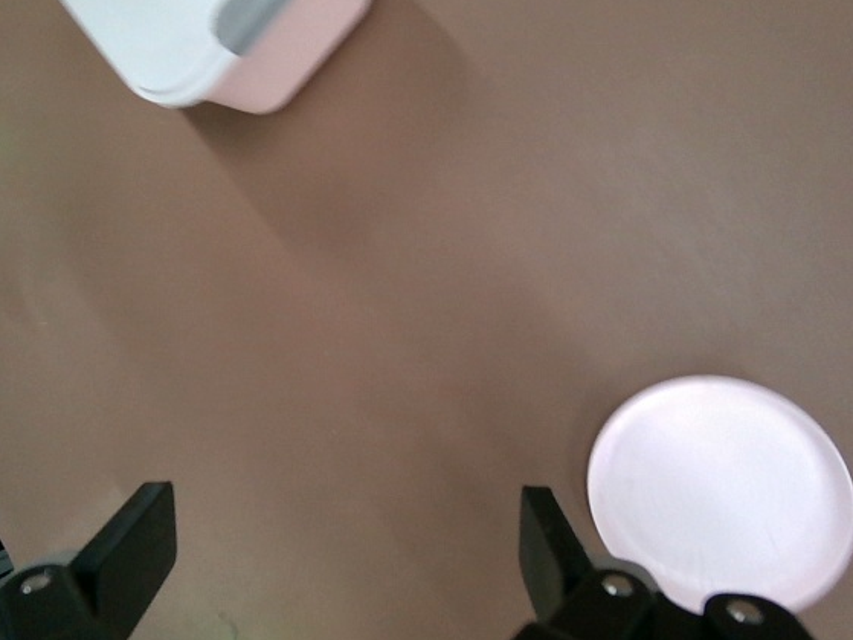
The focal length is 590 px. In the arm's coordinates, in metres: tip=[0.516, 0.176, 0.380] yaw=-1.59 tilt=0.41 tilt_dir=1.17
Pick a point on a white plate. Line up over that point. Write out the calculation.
White plate: pixel (722, 489)
Going straight down, the gripper lands at: (540, 364)
Gap right in the image ≈ 0.140 m
Gap up in the image ≈ -0.094 m
Image right, in the arm's axes = (cos(yaw), sin(yaw)) = (cos(-1.59), sin(-1.59)) = (-0.019, -1.000)
Image up, in the arm's axes = (-sin(yaw), cos(yaw)) = (1.000, -0.019)
Move = gap right * image right + gap up * image up = 0.140 * (-0.019, -1.000) + (-0.094) * (1.000, -0.019) = (-0.097, -0.138) m
Goal = tip + move = (0.516, 0.176) + (-0.097, -0.138) = (0.419, 0.038) m
Length of the move = sqrt((-0.097)^2 + (-0.138)^2) = 0.169 m
Lined up before the move (within 0.02 m)? 0.169 >= 0.02, so no
